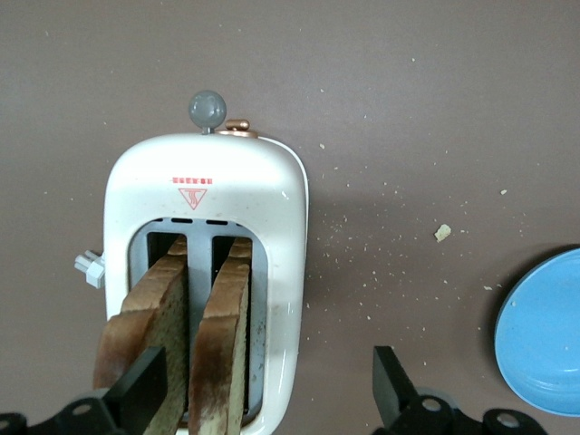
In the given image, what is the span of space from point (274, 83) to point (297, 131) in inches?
2.05

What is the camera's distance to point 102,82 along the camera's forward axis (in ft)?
1.15

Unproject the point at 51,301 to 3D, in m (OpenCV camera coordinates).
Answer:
(-0.278, 0.092, 0.400)

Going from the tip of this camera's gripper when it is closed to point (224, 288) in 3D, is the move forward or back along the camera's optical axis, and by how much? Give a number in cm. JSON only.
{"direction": "forward", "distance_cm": 3.3}

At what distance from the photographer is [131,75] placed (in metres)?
0.35

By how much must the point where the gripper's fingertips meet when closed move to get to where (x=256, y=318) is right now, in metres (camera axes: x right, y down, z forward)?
(-0.014, 0.001, 0.063)

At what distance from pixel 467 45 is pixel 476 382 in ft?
1.21

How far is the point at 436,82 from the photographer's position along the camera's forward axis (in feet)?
1.13

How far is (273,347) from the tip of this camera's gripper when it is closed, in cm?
6.7

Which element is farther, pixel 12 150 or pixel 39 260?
pixel 39 260

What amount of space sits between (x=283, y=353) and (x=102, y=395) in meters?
0.12

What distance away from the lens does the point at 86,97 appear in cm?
35.3

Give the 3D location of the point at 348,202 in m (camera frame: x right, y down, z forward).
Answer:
(0.058, -0.020, 0.370)

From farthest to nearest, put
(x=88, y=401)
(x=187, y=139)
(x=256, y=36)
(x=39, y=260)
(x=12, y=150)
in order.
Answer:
(x=39, y=260)
(x=12, y=150)
(x=256, y=36)
(x=187, y=139)
(x=88, y=401)

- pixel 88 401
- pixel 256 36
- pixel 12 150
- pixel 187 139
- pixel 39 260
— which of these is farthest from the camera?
pixel 39 260

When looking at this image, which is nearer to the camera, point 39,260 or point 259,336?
point 259,336

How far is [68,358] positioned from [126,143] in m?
0.27

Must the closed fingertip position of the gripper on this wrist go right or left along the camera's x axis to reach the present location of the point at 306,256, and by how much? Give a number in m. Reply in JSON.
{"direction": "right", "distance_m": 0.025}

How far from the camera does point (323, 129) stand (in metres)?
0.35

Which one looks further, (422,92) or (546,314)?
(546,314)

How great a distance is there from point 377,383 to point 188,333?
14.3cm

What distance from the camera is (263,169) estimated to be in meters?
0.21

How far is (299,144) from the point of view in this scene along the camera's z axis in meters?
0.36

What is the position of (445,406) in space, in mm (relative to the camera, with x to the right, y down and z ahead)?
(45, 55, 103)

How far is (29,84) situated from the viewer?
0.35 metres

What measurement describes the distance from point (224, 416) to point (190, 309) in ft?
0.28

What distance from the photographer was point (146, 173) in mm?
206
